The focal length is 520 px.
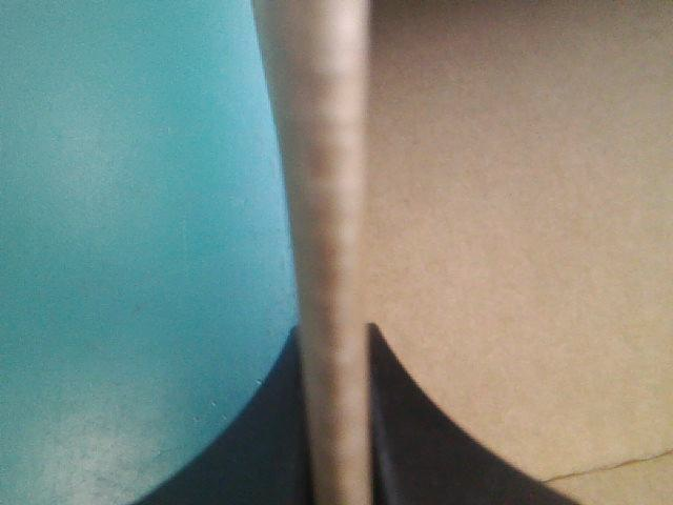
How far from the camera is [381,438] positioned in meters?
0.073

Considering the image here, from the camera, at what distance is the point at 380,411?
0.080 metres

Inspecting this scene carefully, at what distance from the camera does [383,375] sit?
91mm

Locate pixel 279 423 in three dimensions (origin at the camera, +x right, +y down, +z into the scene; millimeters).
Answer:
(-8, 29, 78)

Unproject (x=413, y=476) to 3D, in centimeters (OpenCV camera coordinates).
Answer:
(1.0, 3.0, 6.3)

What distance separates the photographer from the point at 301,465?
6.8 centimetres

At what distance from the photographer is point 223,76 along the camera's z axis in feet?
0.939

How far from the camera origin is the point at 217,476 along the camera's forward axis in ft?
0.211

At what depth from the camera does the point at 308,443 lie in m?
0.076

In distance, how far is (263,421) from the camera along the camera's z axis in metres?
0.079

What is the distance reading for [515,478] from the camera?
0.203 ft
